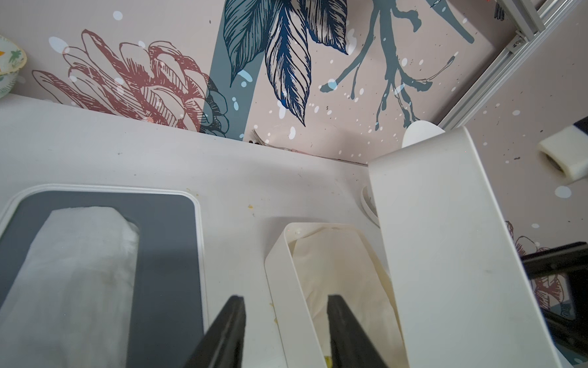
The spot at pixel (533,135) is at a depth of 53.1 cm.
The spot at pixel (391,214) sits 13.3 cm from the camera.
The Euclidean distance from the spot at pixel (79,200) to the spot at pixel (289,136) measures 38.3 cm.
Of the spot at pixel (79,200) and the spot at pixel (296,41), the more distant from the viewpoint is the spot at pixel (296,41).
